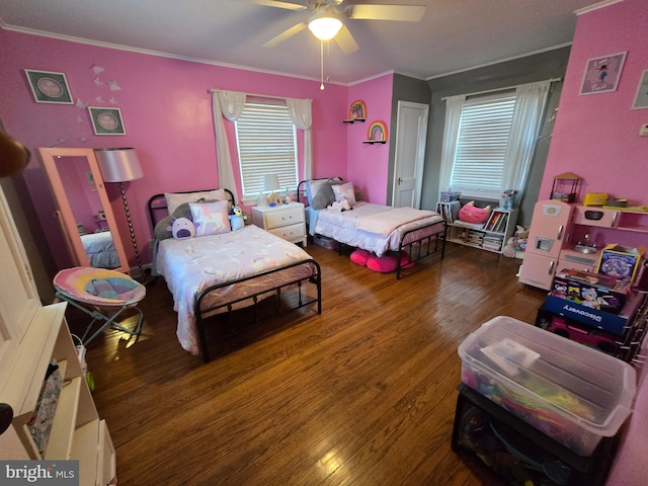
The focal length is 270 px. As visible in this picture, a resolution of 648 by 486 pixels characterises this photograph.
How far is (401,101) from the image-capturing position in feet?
14.1

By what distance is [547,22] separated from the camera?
2568 mm

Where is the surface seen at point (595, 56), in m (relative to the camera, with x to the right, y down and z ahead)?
(2.42, -1.66, 2.37)

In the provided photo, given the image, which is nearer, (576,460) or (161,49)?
(576,460)

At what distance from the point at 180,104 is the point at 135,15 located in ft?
3.66

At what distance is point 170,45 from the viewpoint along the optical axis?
2.85 meters

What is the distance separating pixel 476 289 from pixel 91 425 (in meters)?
3.33

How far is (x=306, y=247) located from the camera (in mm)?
4387

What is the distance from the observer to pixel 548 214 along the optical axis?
2.73 metres

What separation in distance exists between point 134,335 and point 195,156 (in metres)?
2.31

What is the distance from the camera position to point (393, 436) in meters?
1.50

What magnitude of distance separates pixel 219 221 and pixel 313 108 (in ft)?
8.51

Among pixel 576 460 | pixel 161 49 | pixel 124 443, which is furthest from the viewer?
pixel 161 49

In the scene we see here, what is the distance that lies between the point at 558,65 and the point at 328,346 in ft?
14.1

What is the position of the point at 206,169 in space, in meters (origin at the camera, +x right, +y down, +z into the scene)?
(-1.62, -1.01, 3.65)

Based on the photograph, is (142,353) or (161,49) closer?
(142,353)

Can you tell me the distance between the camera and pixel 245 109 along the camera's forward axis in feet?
12.4

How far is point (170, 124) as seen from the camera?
10.8 ft

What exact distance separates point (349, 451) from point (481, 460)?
675mm

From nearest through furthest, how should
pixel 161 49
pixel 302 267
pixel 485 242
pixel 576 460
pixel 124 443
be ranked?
pixel 576 460, pixel 124 443, pixel 302 267, pixel 161 49, pixel 485 242

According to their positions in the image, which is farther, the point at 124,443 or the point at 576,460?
the point at 124,443

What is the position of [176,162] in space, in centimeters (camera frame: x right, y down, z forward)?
(-189, -103, 342)

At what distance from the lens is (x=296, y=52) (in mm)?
3158
